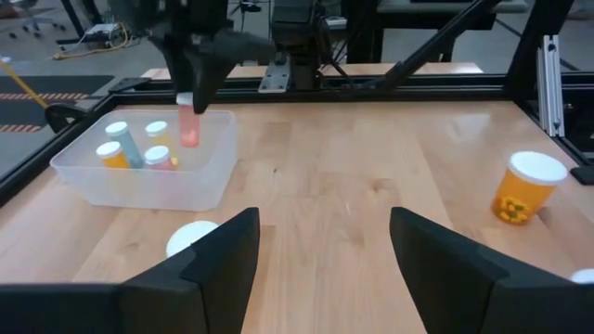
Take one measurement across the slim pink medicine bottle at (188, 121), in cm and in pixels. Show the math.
True size ~ 6.1 cm
Endpoints: (186, 93), (191, 146)
Size in pixels = sqrt((191 - 186)**2 + (146 - 93)**2) = 53 px
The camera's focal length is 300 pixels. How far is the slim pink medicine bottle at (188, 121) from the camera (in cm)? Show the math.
Depth = focal length * true size / size in pixels = 300 * 6.1 / 53 = 34.5 cm
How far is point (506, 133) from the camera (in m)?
0.433
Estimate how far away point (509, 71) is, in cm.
49.4
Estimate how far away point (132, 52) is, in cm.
340.2
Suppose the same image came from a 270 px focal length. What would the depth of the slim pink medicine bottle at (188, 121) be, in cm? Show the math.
Depth = focal length * true size / size in pixels = 270 * 6.1 / 53 = 31.1 cm
